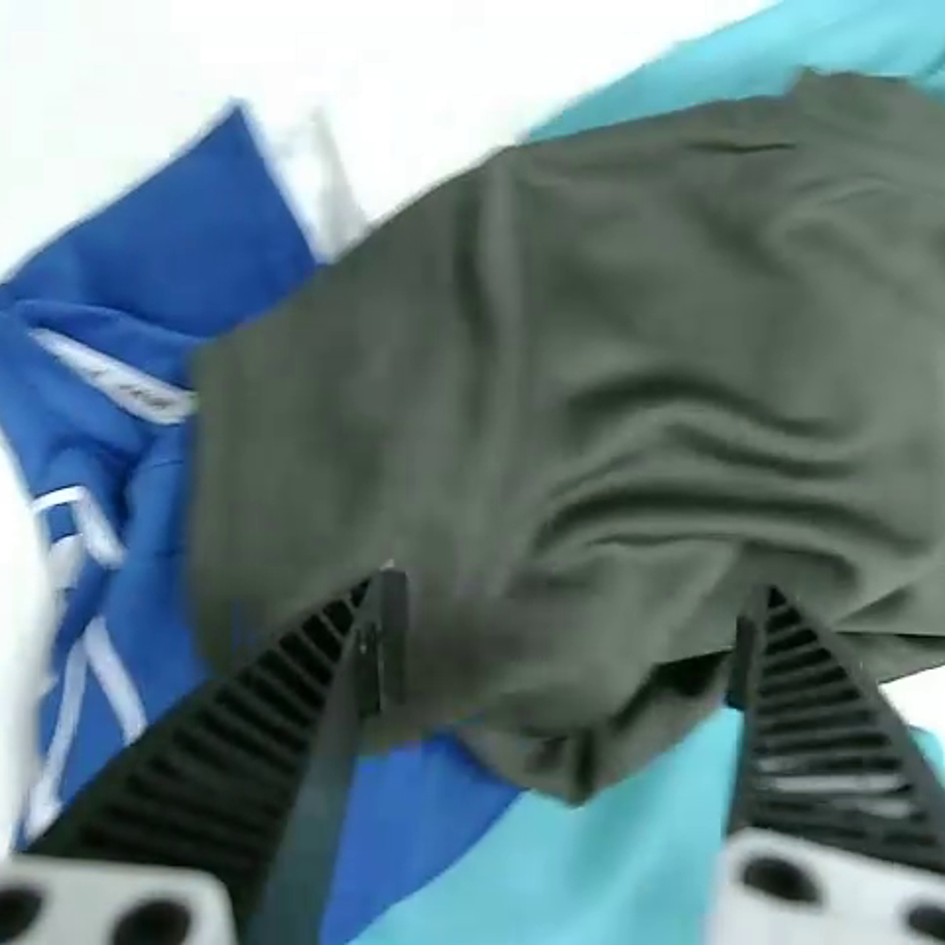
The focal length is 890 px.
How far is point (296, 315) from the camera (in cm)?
24.4
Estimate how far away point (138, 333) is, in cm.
25.0
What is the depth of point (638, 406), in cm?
22.2
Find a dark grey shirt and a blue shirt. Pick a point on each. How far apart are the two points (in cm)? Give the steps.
Dark grey shirt: at (611, 394), depth: about 22.4 cm
Blue shirt: at (121, 377), depth: about 25.4 cm
Offset in the image plane: about 13.3 cm
Depth offset = 25.4 - 22.4 = 3.0 cm
Distance = sqrt(offset in the image plane^2 + depth offset^2) = sqrt(13.3^2 + 3.0^2) = 13.6 cm
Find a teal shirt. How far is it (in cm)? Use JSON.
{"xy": [650, 875], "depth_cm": 24.8}
